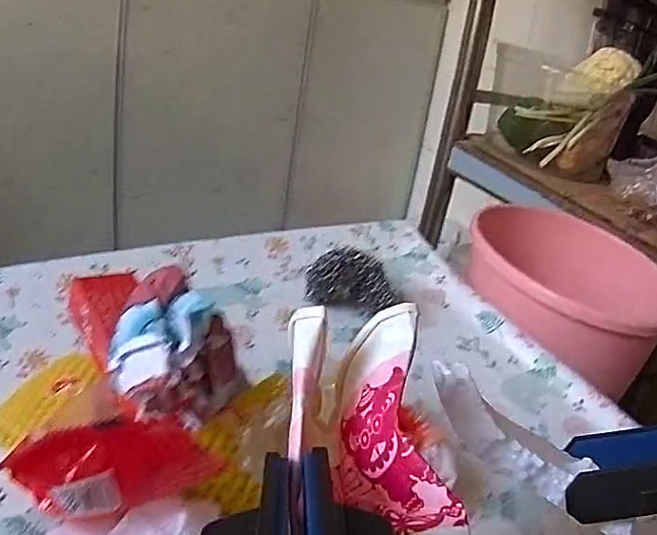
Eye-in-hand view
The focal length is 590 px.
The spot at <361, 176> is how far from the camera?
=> The camera is 142.9 centimetres from the spot at <361, 176>.
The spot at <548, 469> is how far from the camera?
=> The camera is 18.2 centimetres from the spot at <548, 469>.
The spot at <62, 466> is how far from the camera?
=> The camera is 16.7 centimetres from the spot at <62, 466>.
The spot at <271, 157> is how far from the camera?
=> The camera is 126.2 centimetres from the spot at <271, 157>.
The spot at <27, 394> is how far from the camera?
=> The camera is 28.0 centimetres from the spot at <27, 394>.
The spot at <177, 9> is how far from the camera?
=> The camera is 98.7 centimetres from the spot at <177, 9>.
